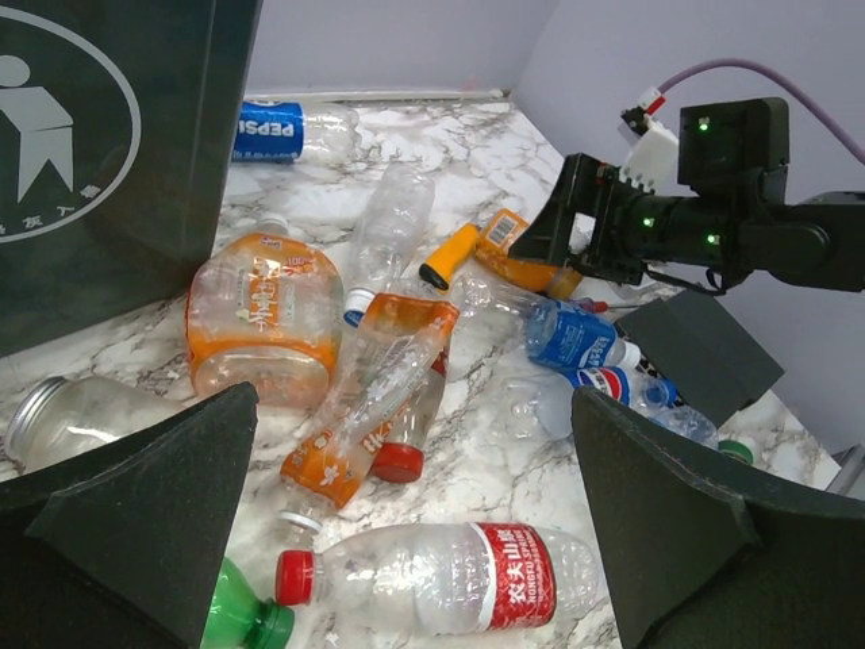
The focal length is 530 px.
How far forward along the approach axis does the blue-capped bottle at column 565, row 338 sit relative to the gripper's fingertips?
Answer:
roughly 0.245 m
Check the distance from my fingertips to the green bottle at column 241, row 621.
Answer:
roughly 0.239 m
Should the TCP slide left or right to align with the blue-capped bottle at column 565, row 338?
Answer:
right
